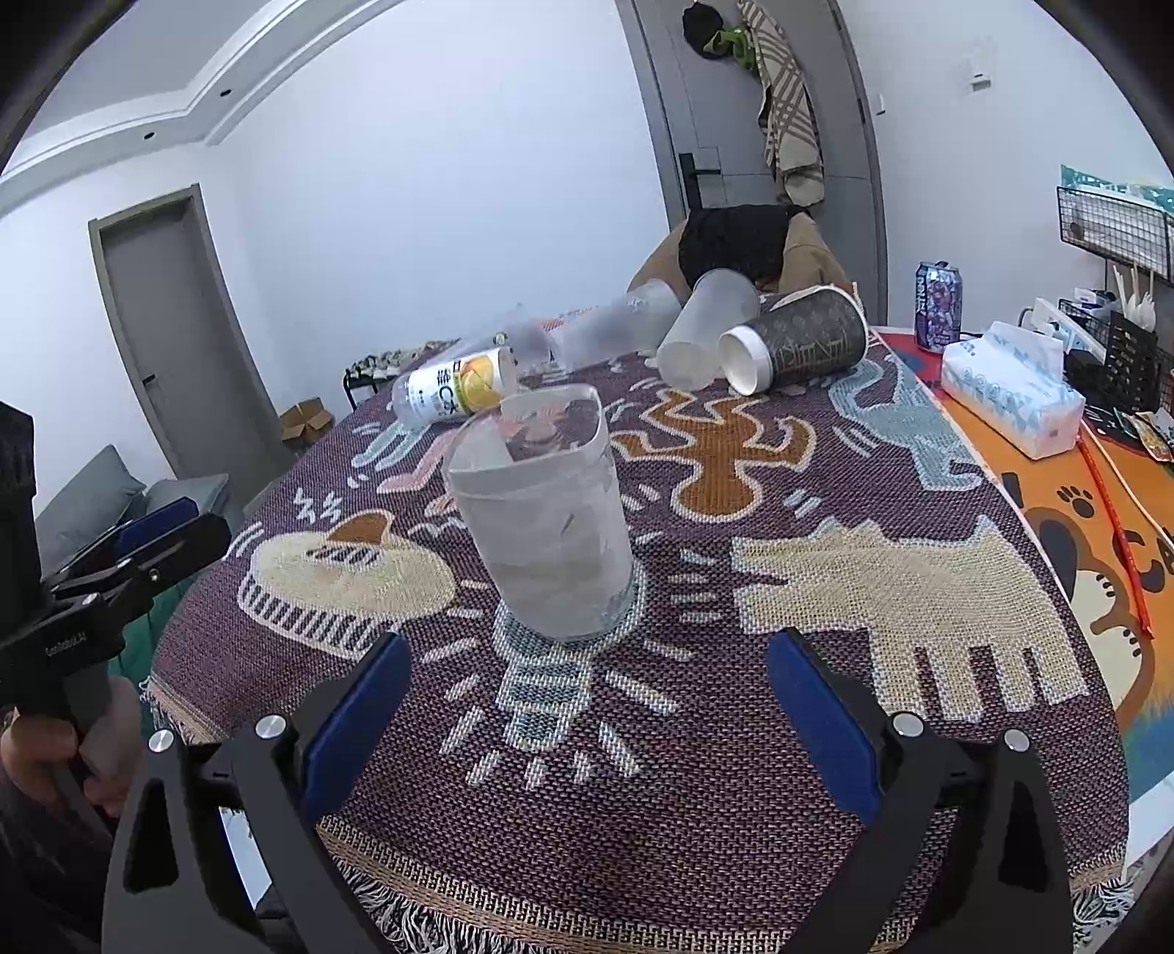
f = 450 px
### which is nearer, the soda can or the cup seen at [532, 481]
Measured from the camera, the closer of the soda can and the cup seen at [532, 481] is the cup.

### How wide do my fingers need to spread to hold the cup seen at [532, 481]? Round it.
The physical width of the cup seen at [532, 481] comes out to 0.06 meters.

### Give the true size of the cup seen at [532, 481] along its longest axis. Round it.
At its longest, the cup seen at [532, 481] measures roughly 0.12 meters.

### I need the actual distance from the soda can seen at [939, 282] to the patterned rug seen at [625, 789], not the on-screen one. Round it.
distance from the soda can seen at [939, 282] to the patterned rug seen at [625, 789] is roughly 0.59 meters

